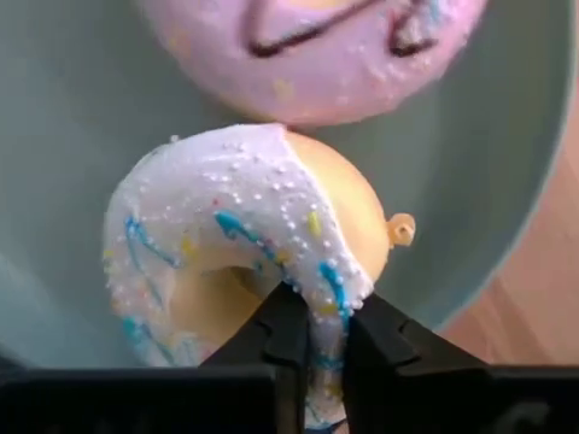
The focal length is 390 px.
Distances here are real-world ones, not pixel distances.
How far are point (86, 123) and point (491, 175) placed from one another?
12.4cm

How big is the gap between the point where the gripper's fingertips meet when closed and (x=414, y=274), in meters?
0.04

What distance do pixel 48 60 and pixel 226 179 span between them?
0.230 feet

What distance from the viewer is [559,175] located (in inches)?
5.26

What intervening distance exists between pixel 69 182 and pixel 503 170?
134 millimetres

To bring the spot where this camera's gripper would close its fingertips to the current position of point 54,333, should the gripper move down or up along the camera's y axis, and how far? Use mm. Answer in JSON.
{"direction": "down", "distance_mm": 20}

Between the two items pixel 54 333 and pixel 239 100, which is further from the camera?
pixel 54 333

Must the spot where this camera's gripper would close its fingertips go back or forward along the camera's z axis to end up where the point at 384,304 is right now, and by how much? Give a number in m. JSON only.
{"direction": "back", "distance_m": 0.028}

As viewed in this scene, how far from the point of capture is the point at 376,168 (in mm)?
123

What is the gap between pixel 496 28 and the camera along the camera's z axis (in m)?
0.11

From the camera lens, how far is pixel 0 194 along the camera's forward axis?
11.7cm

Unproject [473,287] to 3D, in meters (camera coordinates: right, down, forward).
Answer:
(0.059, 0.023, 0.126)

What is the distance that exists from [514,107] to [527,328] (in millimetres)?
86

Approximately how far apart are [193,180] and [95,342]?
0.08m

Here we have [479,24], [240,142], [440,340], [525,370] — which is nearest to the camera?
[525,370]

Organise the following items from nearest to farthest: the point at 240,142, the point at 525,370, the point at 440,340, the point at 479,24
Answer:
the point at 525,370 → the point at 440,340 → the point at 240,142 → the point at 479,24

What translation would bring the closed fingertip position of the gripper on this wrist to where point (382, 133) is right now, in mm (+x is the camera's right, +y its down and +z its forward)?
(20, -44, 11)

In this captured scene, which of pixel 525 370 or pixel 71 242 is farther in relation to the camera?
pixel 71 242

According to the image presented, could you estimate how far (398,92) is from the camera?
0.290ft

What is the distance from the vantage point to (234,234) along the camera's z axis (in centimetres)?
8.7

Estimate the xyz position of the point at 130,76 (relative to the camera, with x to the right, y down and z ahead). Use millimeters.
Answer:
(-46, -41, 112)

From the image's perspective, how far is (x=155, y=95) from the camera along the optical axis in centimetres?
11.4

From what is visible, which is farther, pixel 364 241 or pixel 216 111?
pixel 216 111

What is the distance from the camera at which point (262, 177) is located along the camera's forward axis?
84 millimetres

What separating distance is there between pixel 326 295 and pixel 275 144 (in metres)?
0.03

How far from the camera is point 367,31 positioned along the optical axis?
8.0 centimetres

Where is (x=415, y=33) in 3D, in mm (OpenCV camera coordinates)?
(26, -38, 81)
